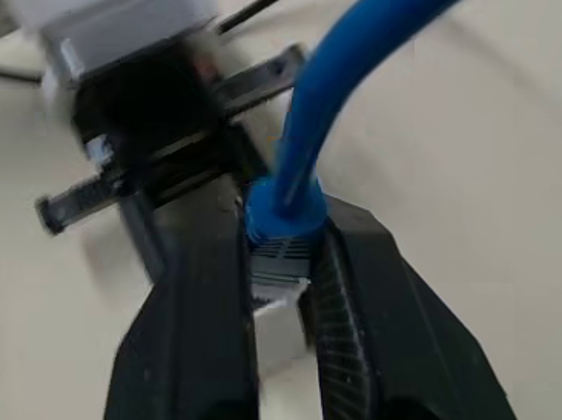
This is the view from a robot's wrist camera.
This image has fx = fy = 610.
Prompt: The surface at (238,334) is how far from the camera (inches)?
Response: Around 2.6 inches.

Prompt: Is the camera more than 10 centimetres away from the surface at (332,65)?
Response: no

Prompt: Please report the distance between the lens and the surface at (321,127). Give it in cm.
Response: I'd estimate 6.7 centimetres.

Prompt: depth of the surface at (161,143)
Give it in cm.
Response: The depth is 18.4 centimetres.

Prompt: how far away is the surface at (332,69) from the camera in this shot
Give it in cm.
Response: The depth is 6.2 centimetres.

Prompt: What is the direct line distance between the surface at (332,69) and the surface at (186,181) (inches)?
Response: Best guess: 5.6 inches.

